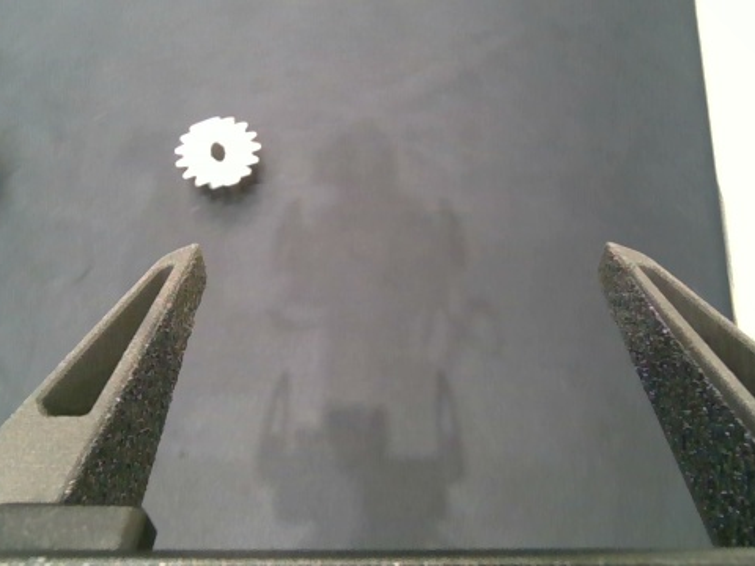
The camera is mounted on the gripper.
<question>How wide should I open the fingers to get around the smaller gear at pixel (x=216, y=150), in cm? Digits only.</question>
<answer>5</answer>
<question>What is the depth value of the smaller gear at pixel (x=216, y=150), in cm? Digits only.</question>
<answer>34</answer>
